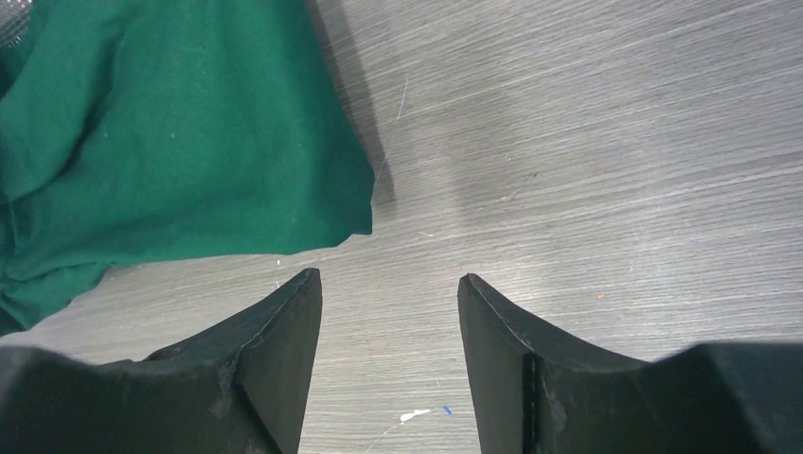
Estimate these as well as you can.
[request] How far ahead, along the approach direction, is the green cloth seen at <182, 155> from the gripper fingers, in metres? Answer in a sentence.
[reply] Only counting the approach direction, the green cloth seen at <182, 155> is forward of the fingertip plane by 0.134 metres.
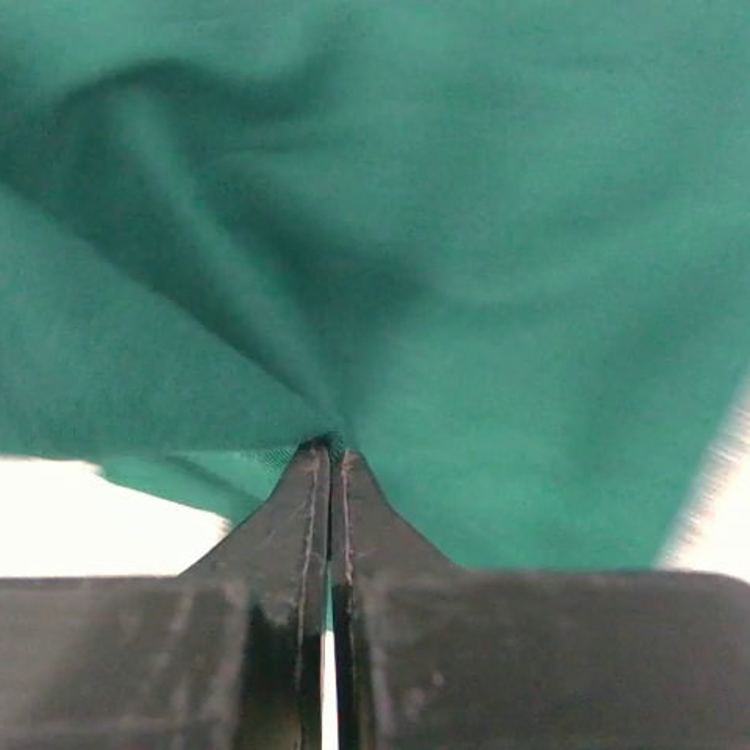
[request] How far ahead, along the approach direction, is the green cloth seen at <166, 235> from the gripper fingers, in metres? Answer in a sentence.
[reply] Only counting the approach direction, the green cloth seen at <166, 235> is forward of the fingertip plane by 0.142 metres.
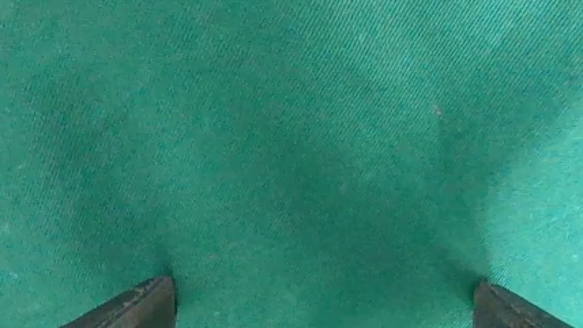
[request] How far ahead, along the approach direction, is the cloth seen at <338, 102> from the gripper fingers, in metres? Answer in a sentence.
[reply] Only counting the approach direction, the cloth seen at <338, 102> is forward of the fingertip plane by 0.018 metres.
